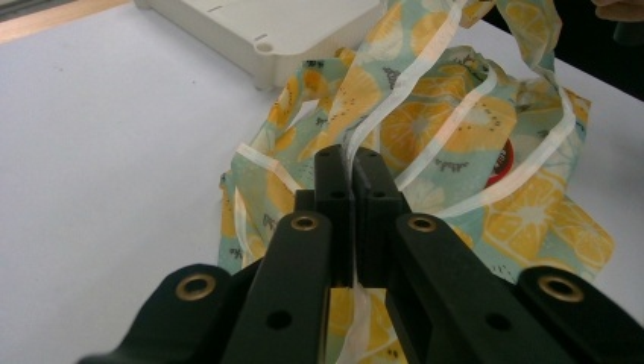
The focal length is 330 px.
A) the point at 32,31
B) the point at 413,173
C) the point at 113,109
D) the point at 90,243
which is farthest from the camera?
the point at 32,31

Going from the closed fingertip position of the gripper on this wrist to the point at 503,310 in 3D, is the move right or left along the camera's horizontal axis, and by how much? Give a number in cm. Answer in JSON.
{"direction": "right", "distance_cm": 2.4}

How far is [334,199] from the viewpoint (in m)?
0.086

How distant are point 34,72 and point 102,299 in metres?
0.199

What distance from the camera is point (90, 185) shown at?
207 millimetres

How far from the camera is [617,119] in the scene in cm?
36.1

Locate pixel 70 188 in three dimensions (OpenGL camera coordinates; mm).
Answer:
(-157, -4, -204)

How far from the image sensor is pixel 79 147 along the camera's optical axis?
222mm

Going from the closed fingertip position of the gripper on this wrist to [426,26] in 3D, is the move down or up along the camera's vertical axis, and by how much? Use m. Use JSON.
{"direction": "up", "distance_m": 0.073}

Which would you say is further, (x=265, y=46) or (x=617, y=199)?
(x=617, y=199)

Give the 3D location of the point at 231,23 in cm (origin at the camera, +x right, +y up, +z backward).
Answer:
(-9.0, 15.8, -32.7)

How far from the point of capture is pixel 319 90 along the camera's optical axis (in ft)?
0.798

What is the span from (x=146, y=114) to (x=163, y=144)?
3.4 cm

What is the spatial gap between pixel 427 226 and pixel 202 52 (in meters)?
0.291

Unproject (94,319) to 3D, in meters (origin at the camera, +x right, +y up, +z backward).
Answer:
(-0.116, -0.070, -0.166)

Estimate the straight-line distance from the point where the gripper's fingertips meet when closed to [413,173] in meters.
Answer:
0.072

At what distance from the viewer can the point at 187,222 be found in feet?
0.673

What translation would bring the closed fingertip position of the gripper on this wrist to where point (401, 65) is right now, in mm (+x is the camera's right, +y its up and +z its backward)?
(34, 52, -53)

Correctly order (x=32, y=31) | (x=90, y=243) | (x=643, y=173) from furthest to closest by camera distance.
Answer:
(x=643, y=173), (x=32, y=31), (x=90, y=243)

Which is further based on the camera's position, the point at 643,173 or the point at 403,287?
the point at 643,173

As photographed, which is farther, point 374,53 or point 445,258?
point 374,53

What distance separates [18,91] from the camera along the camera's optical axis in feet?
0.787

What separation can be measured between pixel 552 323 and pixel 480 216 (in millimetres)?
111

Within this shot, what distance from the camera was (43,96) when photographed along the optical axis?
0.241 metres

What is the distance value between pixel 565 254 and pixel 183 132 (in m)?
0.265

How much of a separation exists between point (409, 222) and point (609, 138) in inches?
15.15

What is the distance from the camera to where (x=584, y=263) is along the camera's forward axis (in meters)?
0.191
